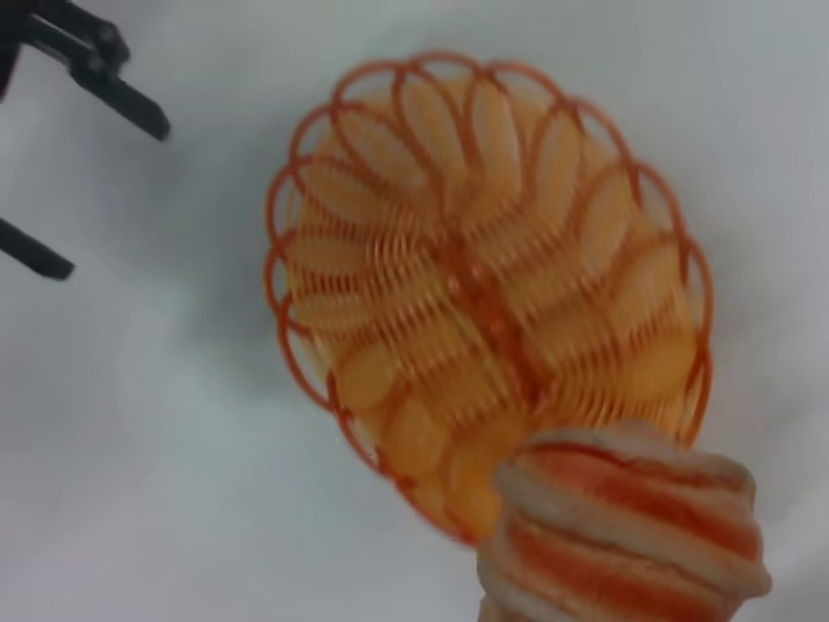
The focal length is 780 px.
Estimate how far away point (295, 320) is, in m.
0.29
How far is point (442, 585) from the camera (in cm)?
28.9
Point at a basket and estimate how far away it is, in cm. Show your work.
Pixel: (487, 279)
Endpoints: (288, 361), (670, 191)
Size in the image = √((670 - 288)² + (361 - 191)²) = 418 px
Actual size ≈ 16.6 cm
Depth = focal length × actual size / size in the image = 780 × 16.6 / 418 = 31.0 cm
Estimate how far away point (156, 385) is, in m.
0.34
